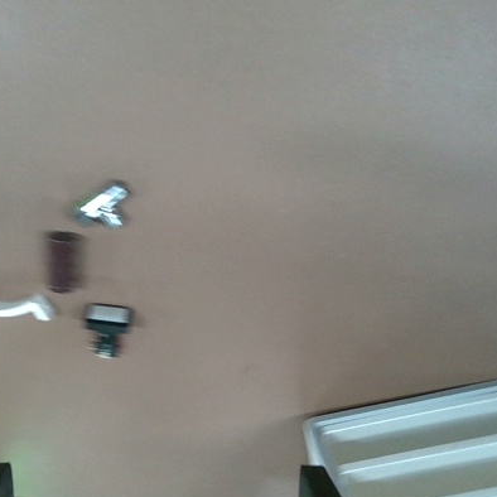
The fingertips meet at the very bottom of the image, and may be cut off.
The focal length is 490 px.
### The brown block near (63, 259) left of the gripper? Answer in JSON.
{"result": true}

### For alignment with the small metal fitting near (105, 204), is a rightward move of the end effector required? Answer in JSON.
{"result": false}

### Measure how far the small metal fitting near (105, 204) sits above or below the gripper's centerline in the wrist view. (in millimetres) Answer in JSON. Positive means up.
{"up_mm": 136}

